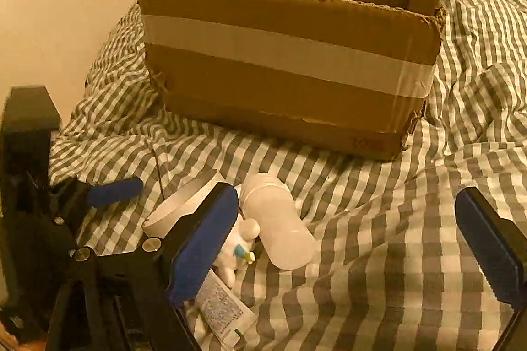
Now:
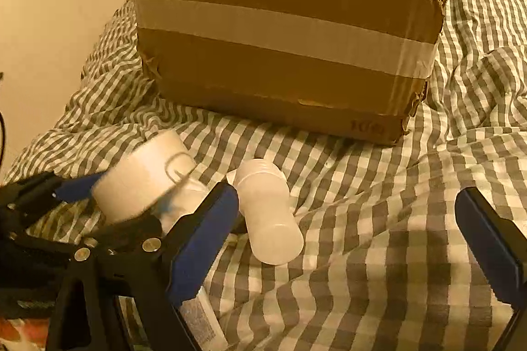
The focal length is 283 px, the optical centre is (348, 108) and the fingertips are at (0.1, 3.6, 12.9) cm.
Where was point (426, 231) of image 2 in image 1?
[421, 243]
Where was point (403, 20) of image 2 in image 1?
[403, 43]
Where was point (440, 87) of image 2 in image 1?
[439, 103]
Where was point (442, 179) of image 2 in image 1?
[437, 194]
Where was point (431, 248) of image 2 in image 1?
[426, 259]
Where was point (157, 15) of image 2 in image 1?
[165, 32]
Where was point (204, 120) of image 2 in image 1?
[210, 134]
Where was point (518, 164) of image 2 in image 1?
[511, 180]
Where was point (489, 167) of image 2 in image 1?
[483, 182]
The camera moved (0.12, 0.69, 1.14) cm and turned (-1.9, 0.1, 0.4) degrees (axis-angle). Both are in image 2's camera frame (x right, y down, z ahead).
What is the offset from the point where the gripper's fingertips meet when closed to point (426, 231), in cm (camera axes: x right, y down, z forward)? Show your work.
Match in image 1: (421, 243)
Lens distortion: too large to triangulate
Estimated depth: about 12.5 cm
Right of the camera: about 3.8 cm
Down from the camera: about 6.0 cm
From the fingertips = (right, down, depth) - fingertips = (3.8, 6.0, 12.5) - (0.1, 3.6, 12.9) = (3.7, 2.4, -0.4) cm
Would closing now pinch that exact spot? no
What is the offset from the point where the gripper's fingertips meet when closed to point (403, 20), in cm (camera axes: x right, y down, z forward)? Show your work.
Match in image 1: (403, 43)
Lens distortion: too large to triangulate
Estimated depth: about 18.5 cm
Right of the camera: about 3.8 cm
Down from the camera: about -6.0 cm
From the fingertips = (right, down, depth) - fingertips = (3.8, -6.0, 18.5) - (0.1, 3.6, 12.9) = (3.7, -9.6, 5.6) cm
Would closing now pinch that exact spot? no
